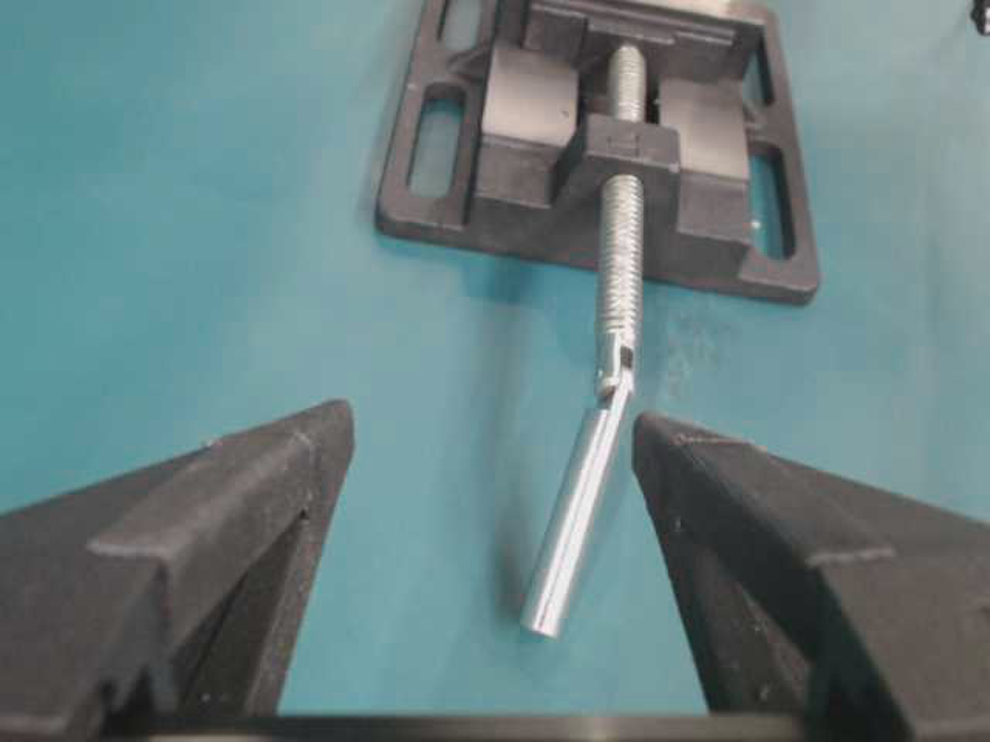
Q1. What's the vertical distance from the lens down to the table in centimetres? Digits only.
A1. 24.6

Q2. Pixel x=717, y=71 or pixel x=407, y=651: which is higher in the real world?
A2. pixel x=717, y=71

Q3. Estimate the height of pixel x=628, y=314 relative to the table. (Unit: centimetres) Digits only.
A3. 4.4

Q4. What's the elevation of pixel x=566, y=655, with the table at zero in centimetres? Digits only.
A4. 0.0

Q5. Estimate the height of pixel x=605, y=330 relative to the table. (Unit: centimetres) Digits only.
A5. 4.1

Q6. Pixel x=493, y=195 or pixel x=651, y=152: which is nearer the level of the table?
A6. pixel x=493, y=195

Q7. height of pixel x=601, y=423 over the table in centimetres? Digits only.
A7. 3.6

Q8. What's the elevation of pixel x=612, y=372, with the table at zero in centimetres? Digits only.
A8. 4.3

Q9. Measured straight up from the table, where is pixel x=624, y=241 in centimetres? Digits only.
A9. 4.2

